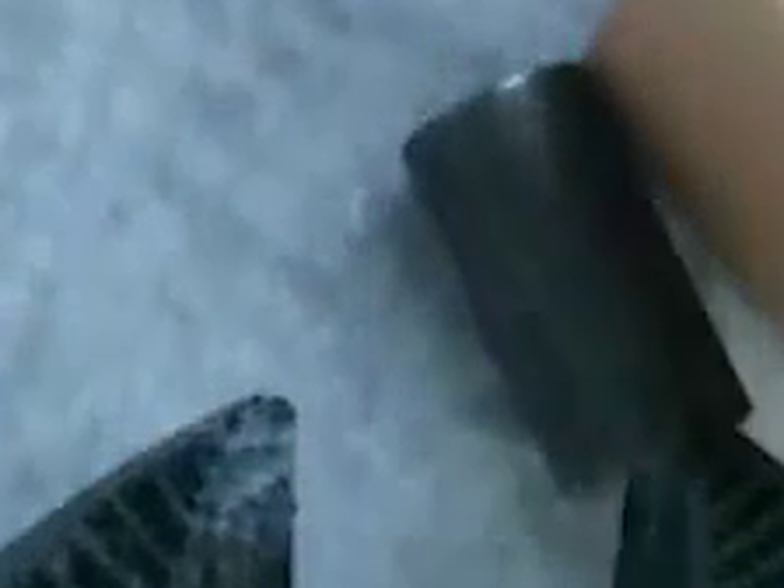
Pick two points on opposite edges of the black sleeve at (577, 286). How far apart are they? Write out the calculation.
Real size: about 1.8 cm
Edges: (476, 332), (671, 244)
Size in pixels = sqrt((671 - 476)^2 + (332 - 244)^2) = 214 px
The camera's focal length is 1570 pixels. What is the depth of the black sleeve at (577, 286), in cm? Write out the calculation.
Distance = focal length * real size / size in pixels = 1570 * 1.8 / 214 = 13.2 cm
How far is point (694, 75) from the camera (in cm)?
11.7
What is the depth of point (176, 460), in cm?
11.3
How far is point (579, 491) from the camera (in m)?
0.138
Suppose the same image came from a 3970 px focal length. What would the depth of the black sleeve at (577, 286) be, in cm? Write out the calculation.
Distance = focal length * real size / size in pixels = 3970 * 1.8 / 214 = 33.4 cm
